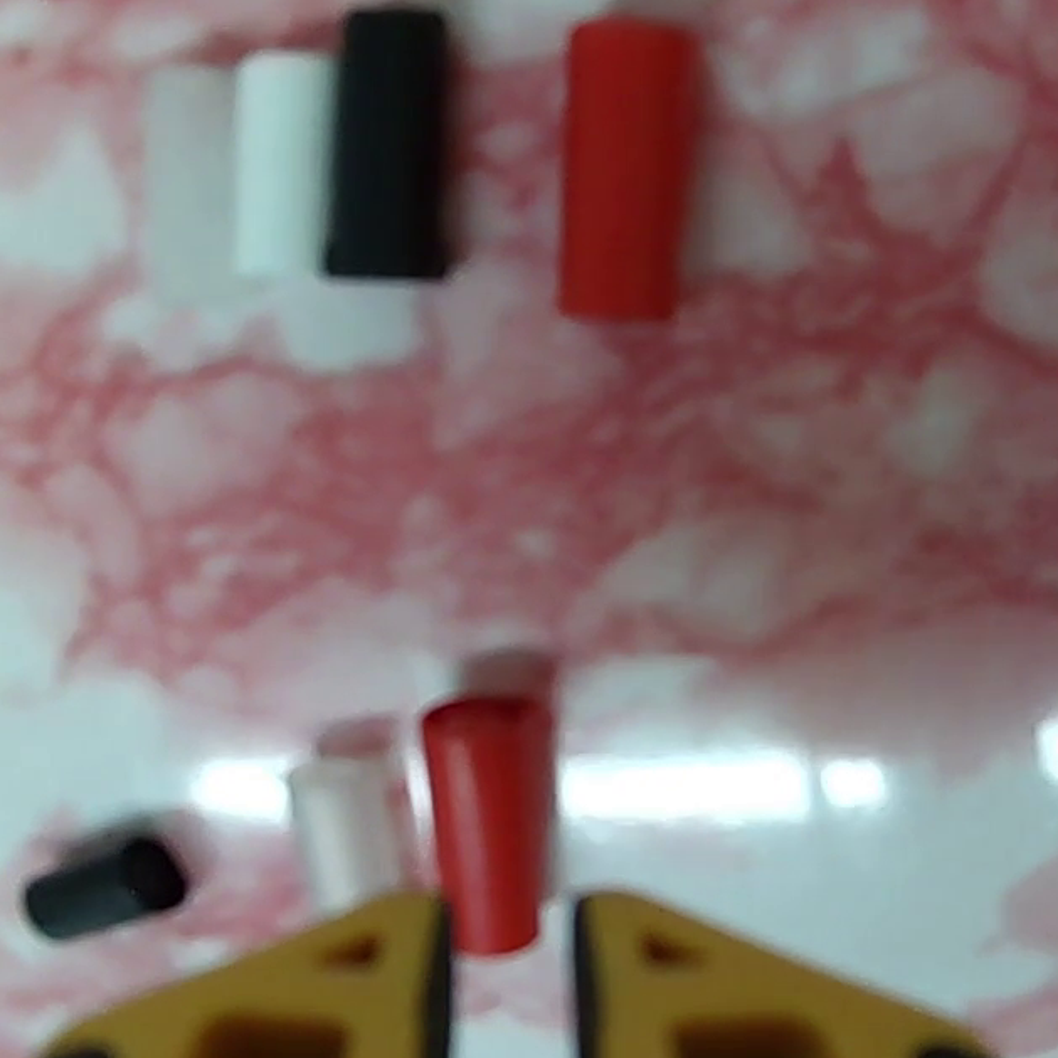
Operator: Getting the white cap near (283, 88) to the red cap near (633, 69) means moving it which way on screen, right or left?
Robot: Right.
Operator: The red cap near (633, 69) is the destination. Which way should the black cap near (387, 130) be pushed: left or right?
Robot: Right.
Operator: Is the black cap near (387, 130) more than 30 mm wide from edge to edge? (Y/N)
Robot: N.
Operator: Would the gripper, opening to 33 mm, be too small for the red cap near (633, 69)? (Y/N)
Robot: N.
